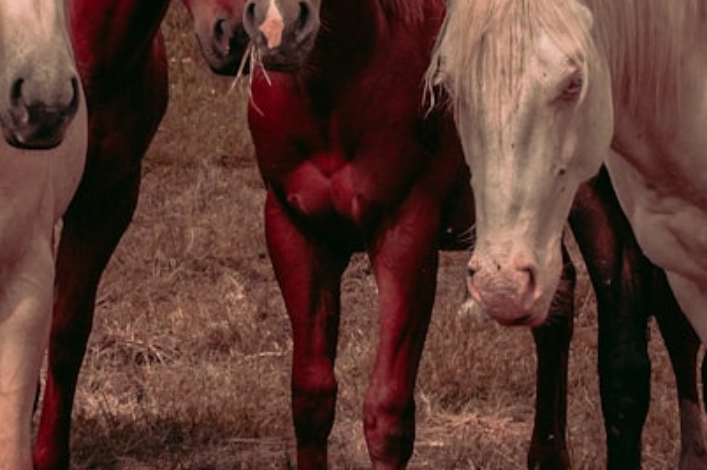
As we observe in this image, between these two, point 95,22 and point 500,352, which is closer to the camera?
point 95,22

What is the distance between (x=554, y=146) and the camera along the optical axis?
7.99 meters

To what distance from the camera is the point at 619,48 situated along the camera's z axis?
8.29m

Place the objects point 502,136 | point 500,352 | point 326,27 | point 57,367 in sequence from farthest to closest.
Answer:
point 500,352, point 57,367, point 326,27, point 502,136

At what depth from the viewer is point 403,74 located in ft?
34.7

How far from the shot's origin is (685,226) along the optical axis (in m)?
8.78

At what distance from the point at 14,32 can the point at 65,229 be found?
4262mm

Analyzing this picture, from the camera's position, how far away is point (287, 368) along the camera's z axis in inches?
577

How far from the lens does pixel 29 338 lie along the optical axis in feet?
29.9

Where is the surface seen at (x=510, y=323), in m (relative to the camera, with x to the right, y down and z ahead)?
(0.32, 0.18, 8.11)

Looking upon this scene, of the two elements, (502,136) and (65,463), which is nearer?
(502,136)

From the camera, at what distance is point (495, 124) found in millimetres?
7938

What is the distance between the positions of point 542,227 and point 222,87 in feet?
50.5

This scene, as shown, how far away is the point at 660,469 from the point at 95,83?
2315 millimetres

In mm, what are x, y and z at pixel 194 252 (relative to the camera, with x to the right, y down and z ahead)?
(-698, 77, 17173)

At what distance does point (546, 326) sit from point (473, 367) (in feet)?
5.79

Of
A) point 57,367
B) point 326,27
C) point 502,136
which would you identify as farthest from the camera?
point 57,367

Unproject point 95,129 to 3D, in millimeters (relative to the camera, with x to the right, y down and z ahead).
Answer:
(-791, -324, 12026)

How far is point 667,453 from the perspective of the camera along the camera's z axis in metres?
12.9

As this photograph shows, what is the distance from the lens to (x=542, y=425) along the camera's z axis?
12570 mm

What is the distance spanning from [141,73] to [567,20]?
14.1 feet

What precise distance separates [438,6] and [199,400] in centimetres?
327
